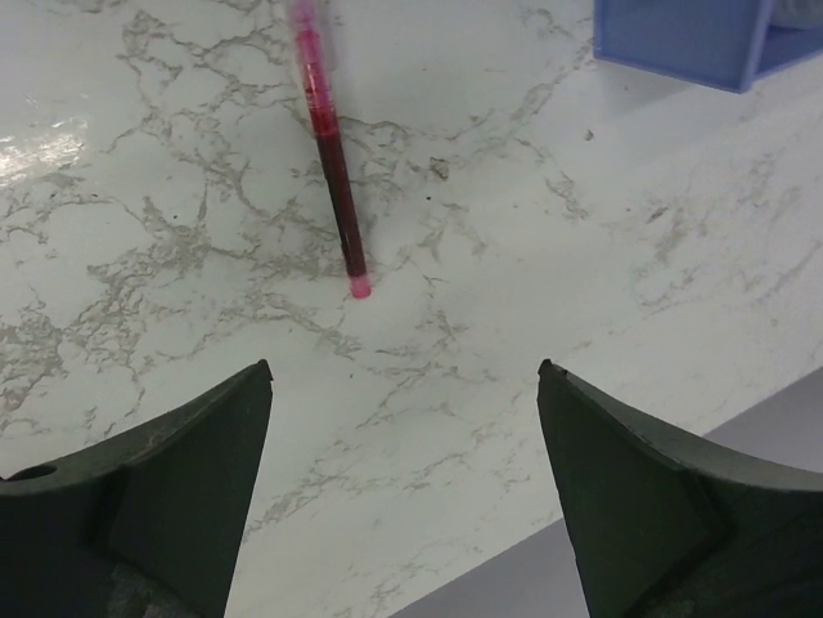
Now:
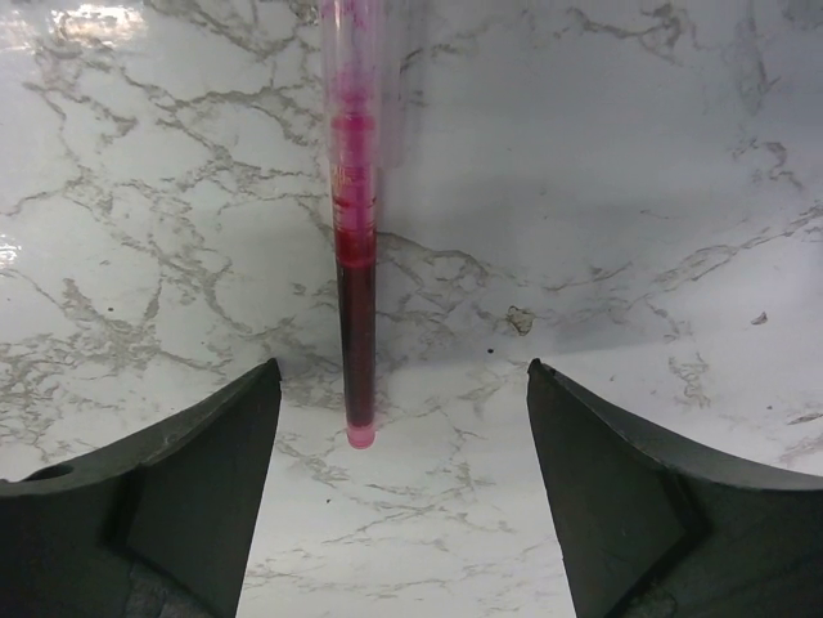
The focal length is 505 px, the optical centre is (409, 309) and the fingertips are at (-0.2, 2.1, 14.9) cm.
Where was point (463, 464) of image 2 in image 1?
[439, 311]
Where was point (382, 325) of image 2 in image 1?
[354, 191]
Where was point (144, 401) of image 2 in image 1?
[203, 299]
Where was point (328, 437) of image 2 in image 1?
[338, 305]
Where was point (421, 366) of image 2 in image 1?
[387, 221]
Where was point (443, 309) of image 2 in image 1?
[388, 169]
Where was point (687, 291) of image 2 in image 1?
[535, 123]
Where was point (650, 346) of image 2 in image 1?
[529, 172]
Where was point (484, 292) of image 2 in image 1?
[410, 150]
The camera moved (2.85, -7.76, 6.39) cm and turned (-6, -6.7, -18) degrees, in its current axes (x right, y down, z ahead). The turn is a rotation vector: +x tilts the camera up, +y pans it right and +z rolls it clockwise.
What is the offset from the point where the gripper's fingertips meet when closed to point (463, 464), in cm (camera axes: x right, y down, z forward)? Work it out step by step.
Match in image 1: (439, 311)
Lens distortion: small
With the camera's turn undone = (439, 311) rotated by (6, 6.7, 18) degrees = (504, 277)
Parallax in y = 277 - 464 = -187 px
Pixels from centre = 277 - 309 = -32 px
Depth = (focal length · move down - pixels from centre · move ahead) / parallax = (505 · (-7.76) - (-32) · 6.39) / (-187) = (-3918.8 - (-204.48)) / (-187) = -3714.32 / (-187) = 19.9 cm
Right of the camera = (x - centre x) · depth / focal length = (463 - 409) · 19.9 / 505 = 2.1 cm
Down from the camera = (y - centre y) · depth / focal length = (464 - 309) · 19.9 / 505 = 6.1 cm
Offset = (right, down, depth) - fingertips = (2.1, 6.1, 19.9) - (-0.2, 2.1, 14.9) = (2.3, 4.0, 5.0) cm
Between the fingers? no
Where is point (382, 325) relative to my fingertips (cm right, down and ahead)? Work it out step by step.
Match in image 1: (354, 191)
Lens distortion: small
With the camera's turn undone = (354, 191) rotated by (6, 6.7, 18) degrees = (460, 132)
Parallax in y = 132 - 325 = -193 px
Pixels from centre = 132 - 309 = -177 px
Depth = (focal length · move down - pixels from centre · move ahead) / parallax = (505 · (-7.76) - (-177) · 6.39) / (-193) = (-3918.8 - (-1131.03)) / (-193) = -2787.77 / (-193) = 14.4 cm
Right of the camera = (x - centre x) · depth / focal length = (382 - 409) · 14.4 / 505 = -0.8 cm
Down from the camera = (y - centre y) · depth / focal length = (325 - 309) · 14.4 / 505 = 0.5 cm
Offset = (right, down, depth) - fingertips = (-0.8, 0.5, 14.4) - (-0.2, 2.1, 14.9) = (-0.6, -1.6, -0.5) cm
Between the fingers? maybe
